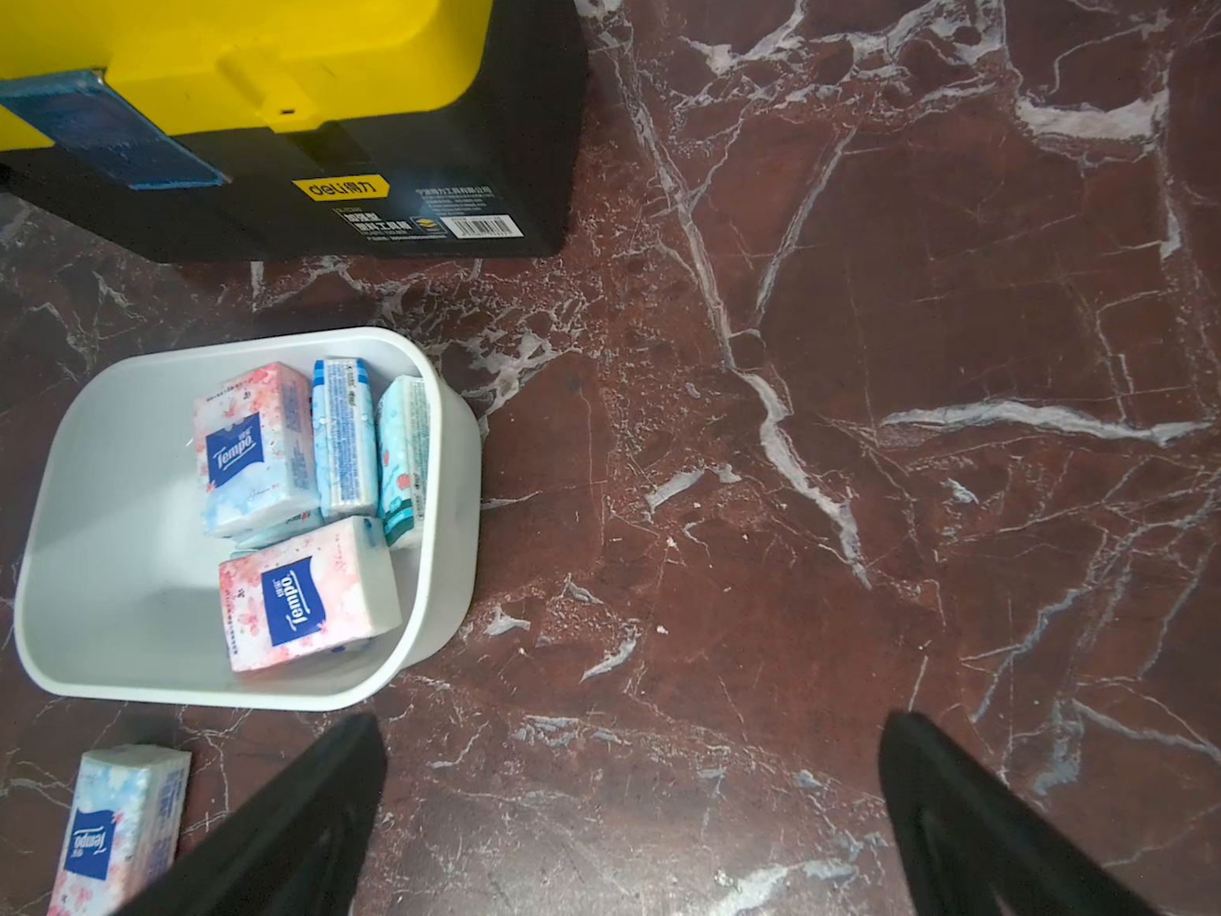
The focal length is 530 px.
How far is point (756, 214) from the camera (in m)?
0.299
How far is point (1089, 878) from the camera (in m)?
0.059
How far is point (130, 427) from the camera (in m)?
0.321
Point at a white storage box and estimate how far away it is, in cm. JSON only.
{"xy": [117, 591], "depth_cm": 31.4}
